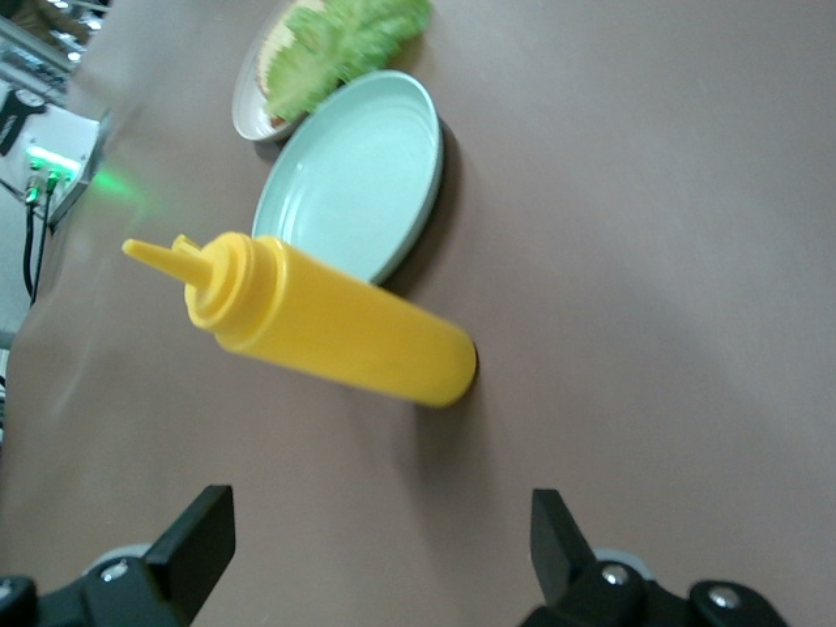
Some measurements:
right or left: which way should the mint-green plate at x=349, y=192 be moved, in this photo, to come into line with the gripper?
Answer:
right
In this photo, is the gripper on the right or the left side of the lettuce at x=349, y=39?
Answer:
right
Sideways direction to move the gripper toward the yellow squeeze bottle?
Answer:
left
Is the yellow squeeze bottle supposed to come closer to the camera or go farther from the camera to get to the lettuce?
Answer:
farther
Is the mint-green plate at x=349, y=192 supposed to come closer to the camera or go farther from the camera to get to the yellow squeeze bottle?
Answer:
closer
